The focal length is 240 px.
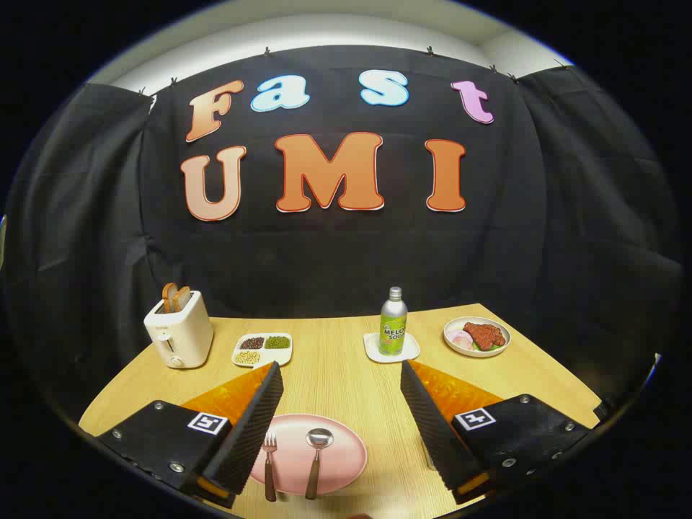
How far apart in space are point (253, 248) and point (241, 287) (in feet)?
0.610

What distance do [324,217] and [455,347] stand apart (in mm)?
591

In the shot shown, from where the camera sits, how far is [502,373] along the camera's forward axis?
387 millimetres

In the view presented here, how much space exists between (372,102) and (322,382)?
968 millimetres

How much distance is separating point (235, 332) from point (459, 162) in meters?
0.988

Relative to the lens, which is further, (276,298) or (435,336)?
(276,298)

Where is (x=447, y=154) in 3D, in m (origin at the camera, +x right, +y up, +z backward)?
(0.360, 0.428, -0.701)

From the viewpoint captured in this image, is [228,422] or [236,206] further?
[236,206]

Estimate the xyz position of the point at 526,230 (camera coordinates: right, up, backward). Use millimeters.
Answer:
(736, 146, -748)

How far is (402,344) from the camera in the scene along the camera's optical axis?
0.520 meters

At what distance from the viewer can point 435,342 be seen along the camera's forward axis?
0.567 metres

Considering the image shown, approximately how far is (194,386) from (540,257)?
116.6 cm

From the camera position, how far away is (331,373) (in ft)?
1.530

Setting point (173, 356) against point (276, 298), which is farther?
point (276, 298)

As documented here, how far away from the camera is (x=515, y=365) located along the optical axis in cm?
39.9

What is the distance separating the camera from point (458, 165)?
2.332 ft

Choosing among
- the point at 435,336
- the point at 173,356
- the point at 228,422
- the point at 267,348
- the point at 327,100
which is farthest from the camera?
the point at 327,100

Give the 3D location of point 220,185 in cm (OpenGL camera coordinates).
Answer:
(-44.2, 30.8, -72.1)

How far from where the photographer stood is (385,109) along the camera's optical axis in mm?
658

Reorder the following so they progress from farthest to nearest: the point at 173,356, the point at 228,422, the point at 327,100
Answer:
the point at 327,100 > the point at 173,356 > the point at 228,422

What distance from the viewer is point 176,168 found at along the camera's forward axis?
0.693 meters

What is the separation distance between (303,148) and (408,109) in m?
0.413

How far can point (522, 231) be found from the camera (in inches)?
29.65
